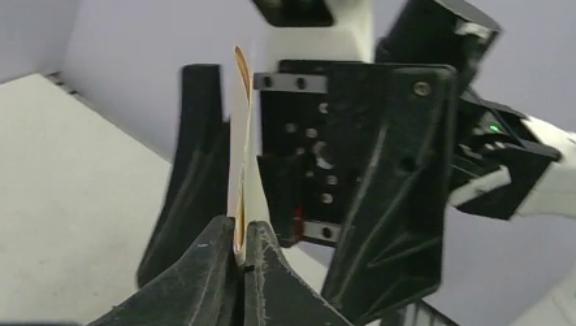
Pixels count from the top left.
From the camera, how far is point (407,282)? Use millimeters.
Answer:
~257 mm.
From the camera, how far is point (96,35)? Use millimeters.
Answer:
~967 mm.
From the camera, how far is point (567,86)? Use millimeters.
Answer:
~777 mm.
From the camera, how far is point (550,263)? Use millimeters.
Answer:
~856 mm.
From the camera, how far is point (108,199)? Use millimeters.
Answer:
~790 mm.
From the camera, how far is point (410,281)? Use millimeters.
Answer:
~258 mm.
Estimate the camera's range to point (141,86). Use millimeters.
Answer:
~974 mm.
How far is point (550,263) from point (108,199)? Use millimeters.
Answer:
~659 mm.
